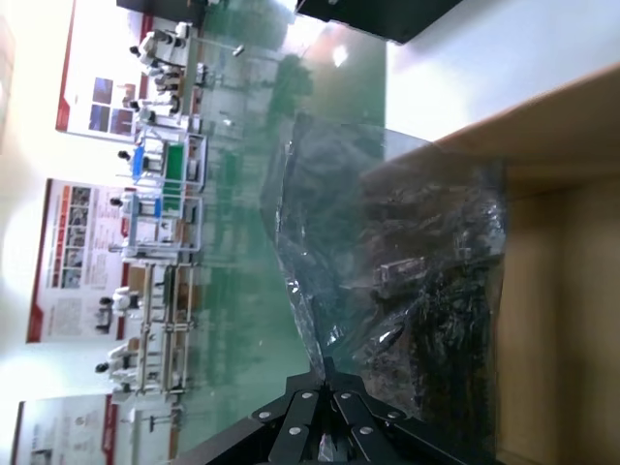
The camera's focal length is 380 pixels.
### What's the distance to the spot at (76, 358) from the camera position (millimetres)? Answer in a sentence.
The distance from the camera to the spot at (76, 358) is 6414 mm.

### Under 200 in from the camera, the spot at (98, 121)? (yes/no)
No.

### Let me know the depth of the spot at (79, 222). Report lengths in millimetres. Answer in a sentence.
Looking through the camera, the spot at (79, 222) is about 6457 mm away.

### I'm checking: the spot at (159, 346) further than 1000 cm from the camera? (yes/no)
No.

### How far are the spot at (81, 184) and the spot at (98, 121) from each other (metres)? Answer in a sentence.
distance from the spot at (81, 184) to the spot at (98, 121) is roughly 1.208 m

